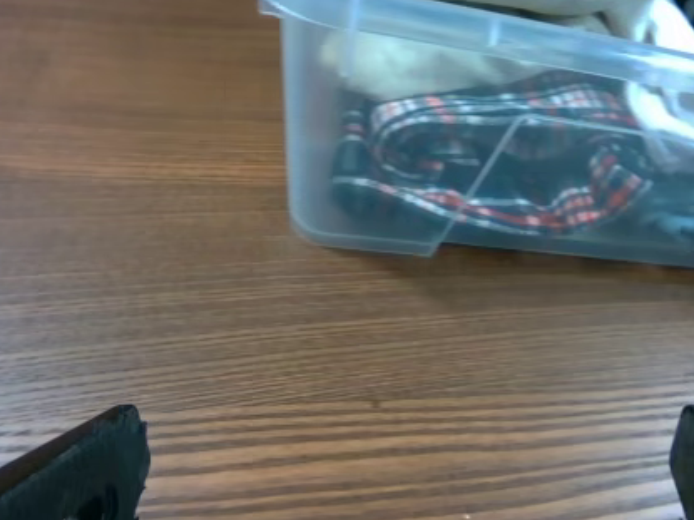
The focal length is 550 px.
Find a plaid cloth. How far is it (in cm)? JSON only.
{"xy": [567, 178], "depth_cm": 23.6}
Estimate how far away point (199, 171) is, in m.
0.28
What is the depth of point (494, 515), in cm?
20.7
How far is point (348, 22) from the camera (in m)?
0.15
